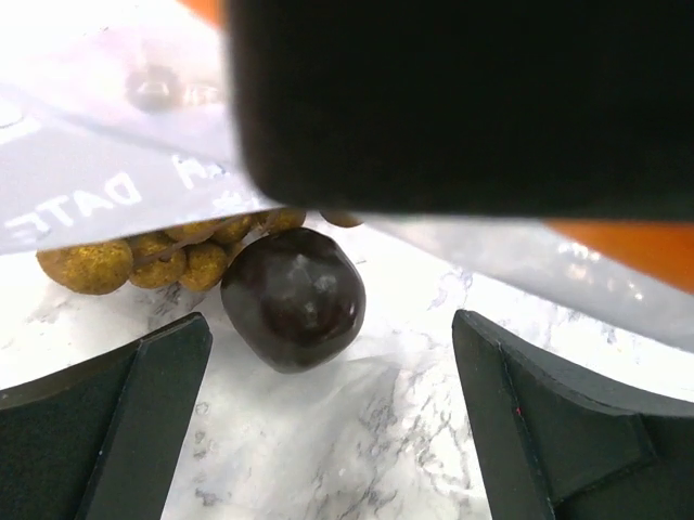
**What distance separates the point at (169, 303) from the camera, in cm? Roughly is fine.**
21 centimetres.

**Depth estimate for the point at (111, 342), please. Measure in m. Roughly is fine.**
0.19 metres.

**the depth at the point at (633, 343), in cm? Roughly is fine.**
29 centimetres.

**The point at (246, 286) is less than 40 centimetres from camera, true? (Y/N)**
Y.

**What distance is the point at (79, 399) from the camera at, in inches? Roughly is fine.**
3 inches.

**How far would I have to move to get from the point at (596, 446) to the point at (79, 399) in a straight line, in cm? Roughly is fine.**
9 centimetres.

